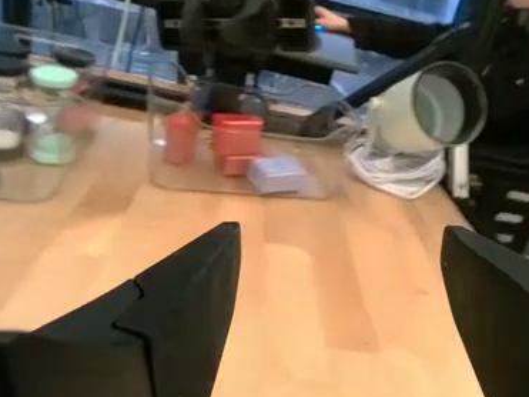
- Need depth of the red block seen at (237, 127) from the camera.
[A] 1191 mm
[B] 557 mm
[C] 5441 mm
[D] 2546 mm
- B
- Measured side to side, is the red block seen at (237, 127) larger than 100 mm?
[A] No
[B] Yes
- A
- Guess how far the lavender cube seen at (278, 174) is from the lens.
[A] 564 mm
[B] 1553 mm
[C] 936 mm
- A
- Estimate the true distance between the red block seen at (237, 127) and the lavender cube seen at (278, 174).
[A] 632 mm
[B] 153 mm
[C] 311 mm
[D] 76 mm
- D
